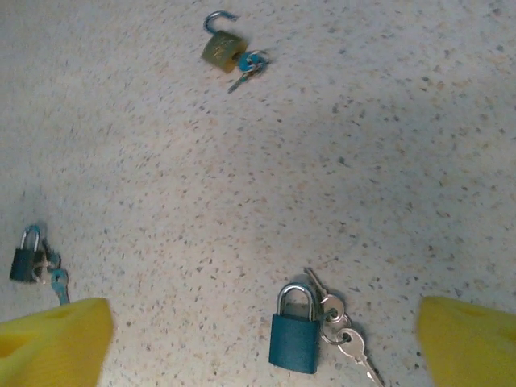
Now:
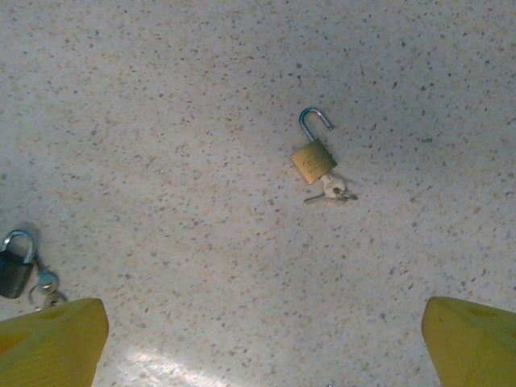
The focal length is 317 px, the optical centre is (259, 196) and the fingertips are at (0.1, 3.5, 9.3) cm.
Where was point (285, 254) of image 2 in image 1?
[225, 146]
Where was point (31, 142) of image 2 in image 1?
[37, 160]
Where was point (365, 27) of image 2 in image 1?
out of view
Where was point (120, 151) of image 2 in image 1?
[89, 133]
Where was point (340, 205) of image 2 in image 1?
[262, 75]
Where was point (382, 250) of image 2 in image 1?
[317, 93]
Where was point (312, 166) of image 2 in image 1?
[222, 54]
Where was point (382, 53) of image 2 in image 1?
out of view
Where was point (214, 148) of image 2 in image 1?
[150, 92]
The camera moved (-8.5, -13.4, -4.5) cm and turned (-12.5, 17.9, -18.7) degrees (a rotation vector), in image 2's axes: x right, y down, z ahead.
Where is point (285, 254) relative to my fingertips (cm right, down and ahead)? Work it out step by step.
Same point in image 1: (225, 146)
Lens distortion: small
With the camera's turn undone = (225, 146) rotated by (12.5, -17.9, 18.7) degrees = (147, 37)
Disparity in y = 37 − 254 = -217 px
Pixels from centre = 37 − 196 = -159 px
Depth = (focal length × move down − pixels from centre × move ahead) ÷ disparity = (317 × (-13.4) − (-159) × (-4.5)) ÷ (-217) = (-4247.8 − 715.5) ÷ (-217) = -4963.3 ÷ (-217) = 22.9 cm
Right of the camera = (x − centre x) × depth ÷ focal length = (285 − 259) × 22.9 ÷ 317 = 1.9 cm
Down from the camera = (y − centre y) × depth ÷ focal length = (254 − 196) × 22.9 ÷ 317 = 4.2 cm
From the fingertips = (right, down, depth) − fingertips = (1.9, 4.2, 22.9) − (0.1, 3.5, 9.3) = (1.8, 0.7, 13.6) cm
Would the fingertips close on that exact spot? no
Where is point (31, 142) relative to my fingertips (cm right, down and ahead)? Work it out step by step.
Same point in image 1: (37, 160)
Lens distortion: small
With the camera's turn undone = (37, 160) rotated by (12.5, -17.9, 18.7) degrees = (-142, -66)
Disparity in y = -66 − 142 = -208 px
Pixels from centre = -66 − 196 = -262 px
Depth = (focal length × move down − pixels from centre × move ahead) ÷ disparity = (317 × (-13.4) − (-262) × (-4.5)) ÷ (-208) = (-4247.8 − 1179) ÷ (-208) = -5426.8 ÷ (-208) = 26.1 cm
Right of the camera ≈ -19.1 cm
Down from the camera ≈ -4.6 cm
From the fingertips = (right, down, depth) − fingertips = (-19.1, -4.6, 26.1) − (0.1, 3.5, 9.3) = (-19.2, -8.1, 16.8) cm
Would the fingertips close on that exact spot? no
